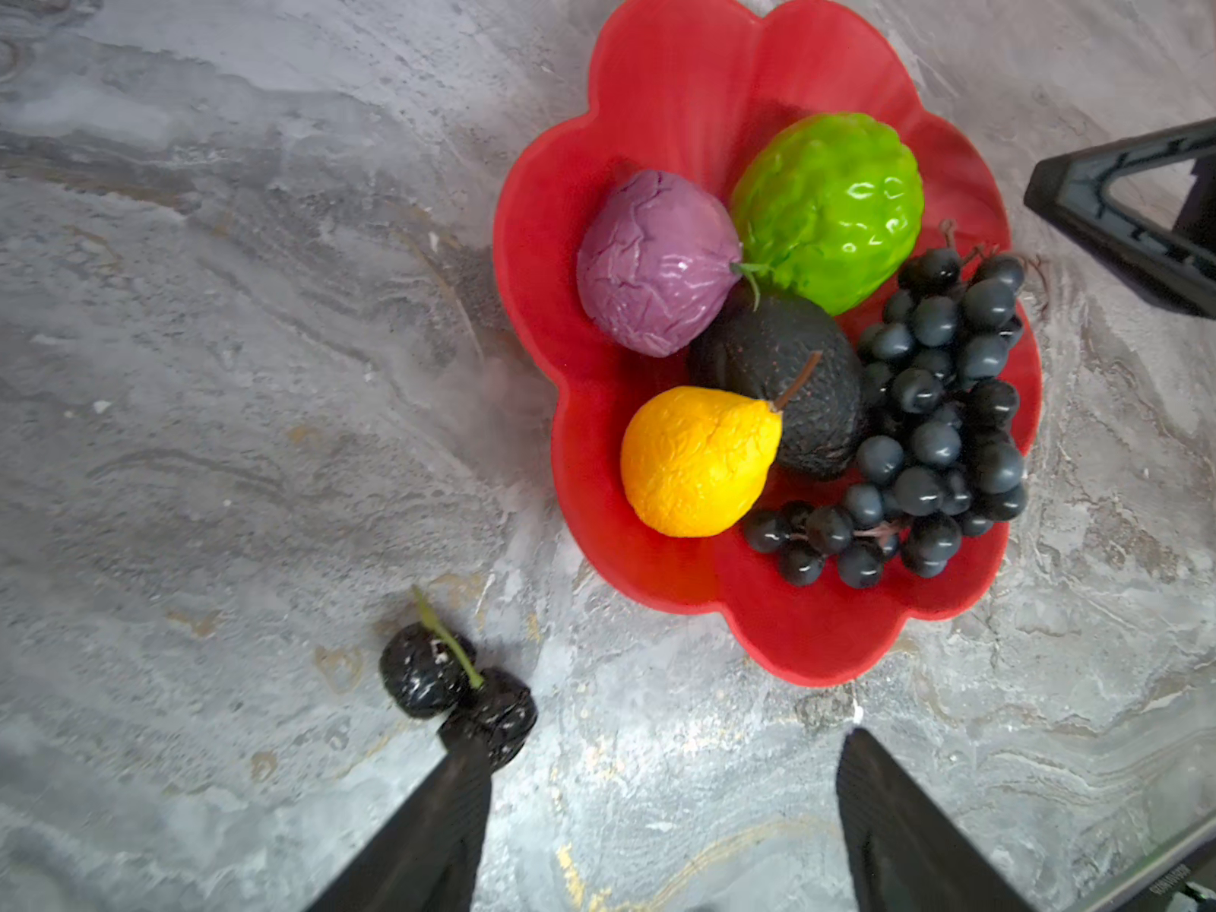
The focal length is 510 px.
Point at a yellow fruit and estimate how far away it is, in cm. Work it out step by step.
Location: (700, 444)
Opposite edges: (678, 536), (713, 390)
Size in the image = sqrt((713 - 678)^2 + (536 - 390)^2) = 150 px
True size ≈ 5.0 cm
Depth = focal length * true size / size in the image = 510 * 5.0 / 150 = 17.0 cm
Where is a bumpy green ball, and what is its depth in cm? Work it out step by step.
Location: (826, 207)
Opposite edges: (767, 145), (894, 272)
Size in the image = sqrt((894 - 767)^2 + (272 - 145)^2) = 180 px
True size ≈ 6.9 cm
Depth = focal length * true size / size in the image = 510 * 6.9 / 180 = 19.6 cm
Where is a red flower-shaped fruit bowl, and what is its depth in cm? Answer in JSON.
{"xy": [704, 77], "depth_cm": 20.3}
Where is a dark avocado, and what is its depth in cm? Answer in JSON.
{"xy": [750, 353], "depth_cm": 18.8}
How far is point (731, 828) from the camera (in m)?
0.227
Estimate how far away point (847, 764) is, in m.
0.088
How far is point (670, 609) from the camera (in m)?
0.167
